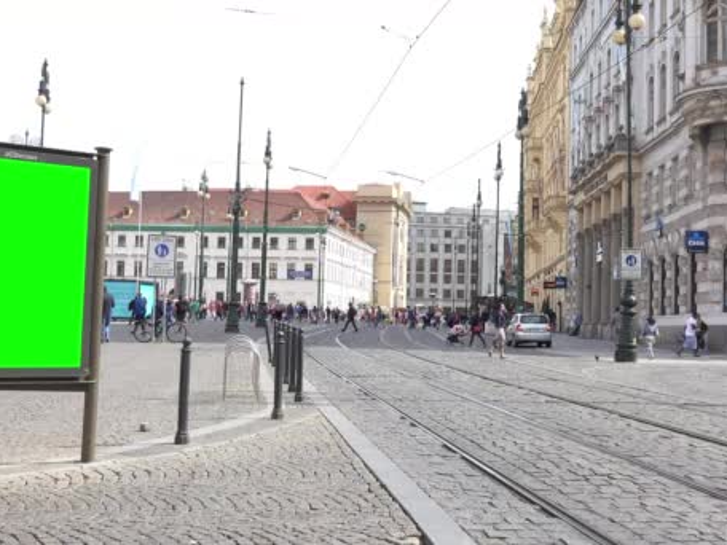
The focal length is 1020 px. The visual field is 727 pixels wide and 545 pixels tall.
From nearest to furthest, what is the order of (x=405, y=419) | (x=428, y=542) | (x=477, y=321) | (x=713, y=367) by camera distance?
(x=428, y=542), (x=405, y=419), (x=713, y=367), (x=477, y=321)

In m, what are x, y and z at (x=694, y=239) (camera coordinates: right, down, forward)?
(11.55, -1.14, 35.43)

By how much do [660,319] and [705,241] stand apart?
23.2ft

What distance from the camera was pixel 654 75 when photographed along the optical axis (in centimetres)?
4355

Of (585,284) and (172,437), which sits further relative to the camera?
(585,284)

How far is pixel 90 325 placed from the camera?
832 centimetres

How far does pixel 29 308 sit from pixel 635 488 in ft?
16.3

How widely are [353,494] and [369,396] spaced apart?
347 inches

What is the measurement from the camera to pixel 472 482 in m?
8.18

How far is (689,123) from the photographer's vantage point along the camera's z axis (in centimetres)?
3593

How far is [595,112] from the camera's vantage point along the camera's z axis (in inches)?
2130

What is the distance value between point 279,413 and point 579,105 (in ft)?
168

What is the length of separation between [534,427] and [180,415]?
452cm

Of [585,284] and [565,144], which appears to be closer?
[585,284]

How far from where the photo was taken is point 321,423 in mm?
12149

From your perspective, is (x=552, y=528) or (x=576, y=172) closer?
(x=552, y=528)

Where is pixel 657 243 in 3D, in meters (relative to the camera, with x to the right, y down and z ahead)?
(12.37, -1.24, 42.70)

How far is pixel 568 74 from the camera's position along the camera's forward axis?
69.1 metres

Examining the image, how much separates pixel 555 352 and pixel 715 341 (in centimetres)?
556

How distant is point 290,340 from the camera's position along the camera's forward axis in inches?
620

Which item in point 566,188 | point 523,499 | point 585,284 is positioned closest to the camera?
point 523,499

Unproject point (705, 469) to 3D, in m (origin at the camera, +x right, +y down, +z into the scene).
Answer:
(3.04, 1.75, 9.03)

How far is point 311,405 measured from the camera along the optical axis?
14.3m
